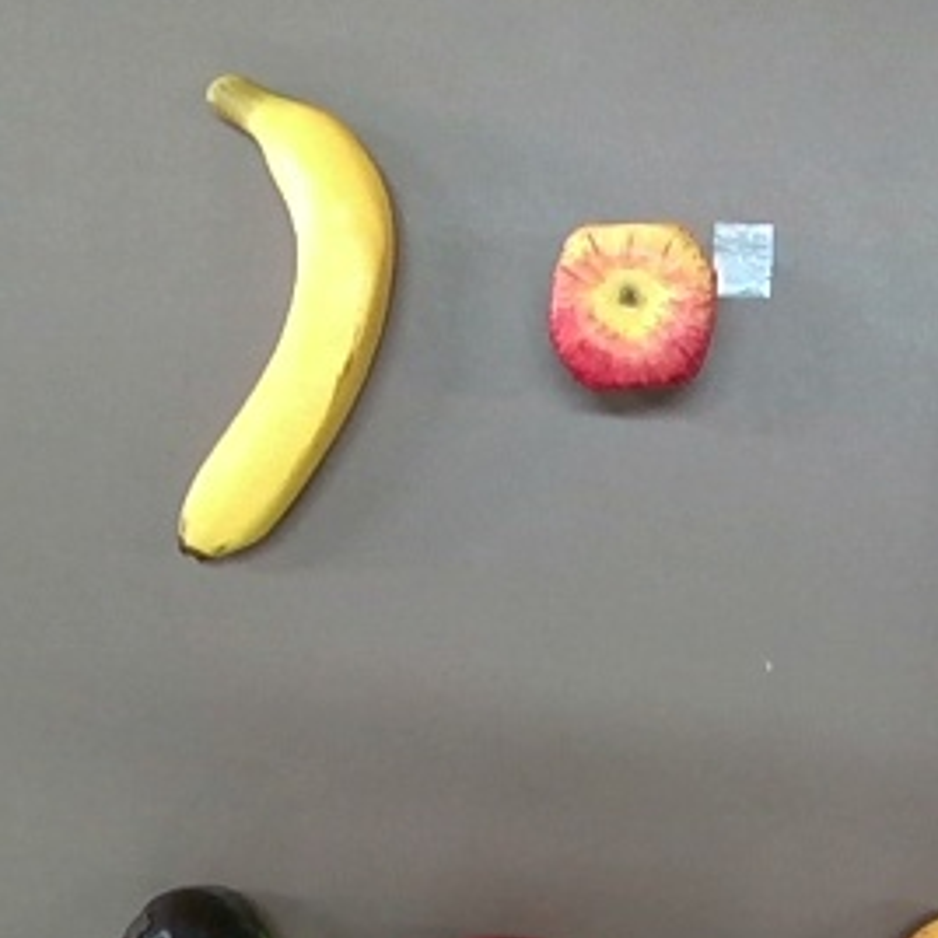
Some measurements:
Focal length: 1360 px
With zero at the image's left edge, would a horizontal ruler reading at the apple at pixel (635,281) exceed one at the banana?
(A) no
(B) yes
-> B
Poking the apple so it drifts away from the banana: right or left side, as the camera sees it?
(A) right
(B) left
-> B
